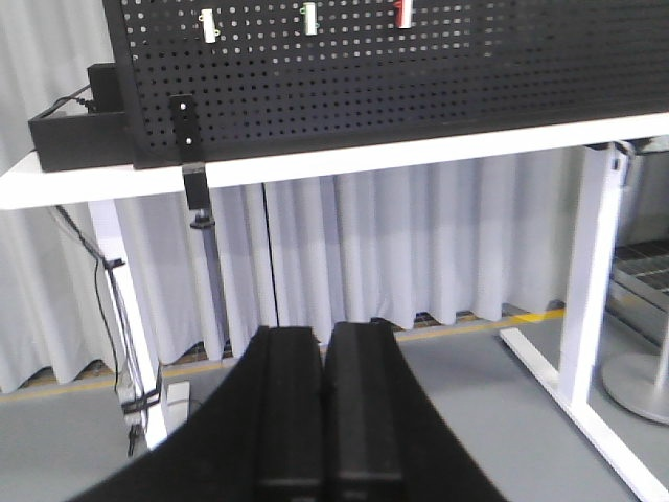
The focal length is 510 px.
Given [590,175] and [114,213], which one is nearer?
[114,213]

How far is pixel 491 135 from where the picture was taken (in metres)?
0.767

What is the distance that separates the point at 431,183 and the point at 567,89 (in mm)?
789

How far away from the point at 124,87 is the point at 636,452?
1.365 meters

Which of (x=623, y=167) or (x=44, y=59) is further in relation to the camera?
(x=44, y=59)

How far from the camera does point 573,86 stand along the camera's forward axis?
0.773 meters

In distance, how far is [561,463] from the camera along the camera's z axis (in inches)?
48.24

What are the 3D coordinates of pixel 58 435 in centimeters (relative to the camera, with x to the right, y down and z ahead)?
(-70.3, 54.6, 137.8)

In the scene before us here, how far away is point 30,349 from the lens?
154.9 centimetres

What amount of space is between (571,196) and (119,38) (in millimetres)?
1460

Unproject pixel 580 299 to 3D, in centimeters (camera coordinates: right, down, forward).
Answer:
(61.9, 16.8, 124.9)

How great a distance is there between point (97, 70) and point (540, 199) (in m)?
1.355

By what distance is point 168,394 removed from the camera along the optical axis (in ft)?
4.846

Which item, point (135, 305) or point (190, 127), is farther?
point (135, 305)

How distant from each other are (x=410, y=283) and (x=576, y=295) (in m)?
0.512

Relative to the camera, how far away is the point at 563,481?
1.182m

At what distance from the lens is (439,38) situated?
0.713 m

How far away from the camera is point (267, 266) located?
4.925 ft

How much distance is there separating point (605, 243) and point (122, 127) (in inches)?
40.62

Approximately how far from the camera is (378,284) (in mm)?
1680

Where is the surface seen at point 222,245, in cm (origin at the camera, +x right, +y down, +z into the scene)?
(-28.5, 4.4, 145.4)

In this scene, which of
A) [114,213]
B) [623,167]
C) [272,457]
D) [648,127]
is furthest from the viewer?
[623,167]

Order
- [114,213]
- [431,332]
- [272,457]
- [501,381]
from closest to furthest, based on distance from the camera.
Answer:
[272,457], [114,213], [501,381], [431,332]
